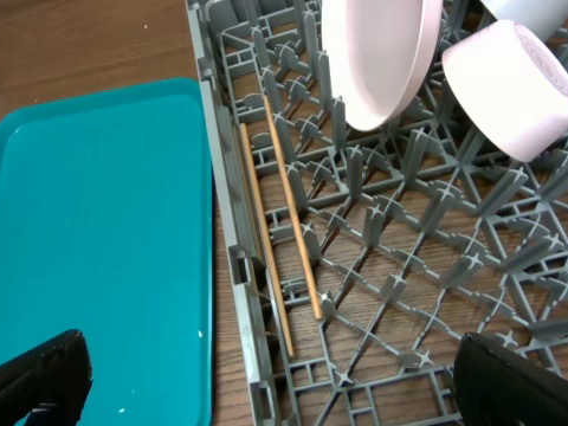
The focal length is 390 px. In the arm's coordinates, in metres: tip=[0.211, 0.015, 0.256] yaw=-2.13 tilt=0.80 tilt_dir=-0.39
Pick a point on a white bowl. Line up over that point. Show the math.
White bowl: at (380, 33)
Going straight down, the gripper lands at: (321, 354)
Error right in the picture ~ 0.066 m
Error up in the picture ~ 0.268 m
Picture right, in the arm's axes = (cos(yaw), sin(yaw)) = (cos(-2.13), sin(-2.13)) = (-0.531, -0.848)
Picture up, in the arm's axes = (-sin(yaw), cos(yaw)) = (0.848, -0.531)
Move = error right * picture right + error up * picture up = 0.066 * (-0.531, -0.848) + 0.268 * (0.848, -0.531) = (0.192, -0.198) m
Goal = tip + move = (0.211, 0.015) + (0.192, -0.198) = (0.403, -0.183) m
Length of the move = sqrt(0.192**2 + (-0.198)**2) = 0.276 m
Lined up before the move (within 0.02 m)? 0.276 >= 0.02, so no
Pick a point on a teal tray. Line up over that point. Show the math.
Teal tray: at (85, 259)
Going straight down, the gripper lands at: (321, 354)
Error right in the picture ~ -0.258 m
Error up in the picture ~ 0.096 m
Picture right, in the arm's axes = (cos(yaw), sin(yaw)) = (cos(-2.13), sin(-2.13)) = (-0.531, -0.848)
Picture up, in the arm's axes = (-sin(yaw), cos(yaw)) = (0.848, -0.531)
Move = error right * picture right + error up * picture up = -0.258 * (-0.531, -0.848) + 0.096 * (0.848, -0.531) = (0.218, 0.168) m
Goal = tip + move = (0.211, 0.015) + (0.218, 0.168) = (0.429, 0.183) m
Length of the move = sqrt(0.218**2 + 0.168**2) = 0.275 m
Lined up before the move (within 0.02 m)? 0.275 >= 0.02, so no
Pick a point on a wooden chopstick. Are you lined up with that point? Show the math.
Wooden chopstick: at (275, 135)
Going straight down, the gripper lands at: (321, 354)
Error right in the picture ~ -0.040 m
Error up in the picture ~ 0.217 m
Picture right, in the arm's axes = (cos(yaw), sin(yaw)) = (cos(-2.13), sin(-2.13)) = (-0.531, -0.848)
Picture up, in the arm's axes = (-sin(yaw), cos(yaw)) = (0.848, -0.531)
Move = error right * picture right + error up * picture up = -0.040 * (-0.531, -0.848) + 0.217 * (0.848, -0.531) = (0.205, -0.081) m
Goal = tip + move = (0.211, 0.015) + (0.205, -0.081) = (0.416, -0.066) m
Length of the move = sqrt(0.205**2 + (-0.081)**2) = 0.220 m
Lined up (within 0.02 m)? 0.220 >= 0.02, so no
